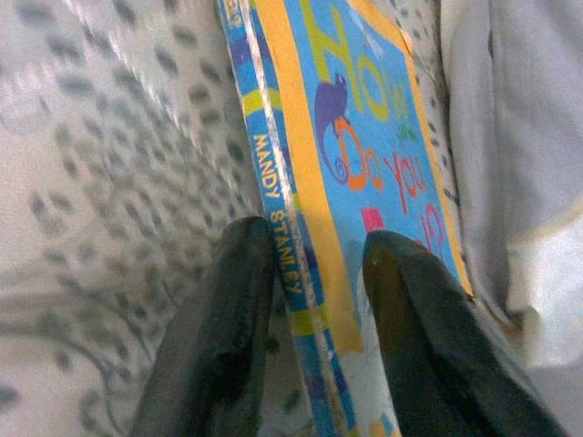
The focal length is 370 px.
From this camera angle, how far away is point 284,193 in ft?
0.333

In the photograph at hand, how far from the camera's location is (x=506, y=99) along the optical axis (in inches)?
9.55

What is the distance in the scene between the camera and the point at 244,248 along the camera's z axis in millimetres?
86

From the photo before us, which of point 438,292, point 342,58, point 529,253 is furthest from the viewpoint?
point 529,253

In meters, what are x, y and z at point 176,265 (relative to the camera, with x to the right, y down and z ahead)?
(-0.031, 0.012, 0.098)

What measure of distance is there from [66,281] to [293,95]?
78mm

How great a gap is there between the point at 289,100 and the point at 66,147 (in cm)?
6.0

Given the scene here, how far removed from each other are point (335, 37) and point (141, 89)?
8.2 cm

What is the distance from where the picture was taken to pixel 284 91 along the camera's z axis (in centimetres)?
11.0

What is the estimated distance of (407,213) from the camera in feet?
0.593

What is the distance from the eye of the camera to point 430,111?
0.233 meters

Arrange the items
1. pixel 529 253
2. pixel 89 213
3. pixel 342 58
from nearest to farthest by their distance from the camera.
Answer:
pixel 89 213, pixel 342 58, pixel 529 253

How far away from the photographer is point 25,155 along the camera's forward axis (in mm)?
82

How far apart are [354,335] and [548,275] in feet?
0.560

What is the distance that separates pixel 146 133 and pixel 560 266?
0.734 feet

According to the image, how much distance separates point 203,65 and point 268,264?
0.212 ft

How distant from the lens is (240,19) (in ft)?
0.353

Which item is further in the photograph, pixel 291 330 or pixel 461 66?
pixel 461 66

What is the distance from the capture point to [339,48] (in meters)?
0.149

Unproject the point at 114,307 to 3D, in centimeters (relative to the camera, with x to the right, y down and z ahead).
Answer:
(-4.3, 2.1, 8.8)

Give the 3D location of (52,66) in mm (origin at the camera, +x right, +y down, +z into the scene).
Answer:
(-59, -37, 89)

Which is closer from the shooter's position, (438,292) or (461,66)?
(438,292)

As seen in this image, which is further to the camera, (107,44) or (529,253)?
(529,253)
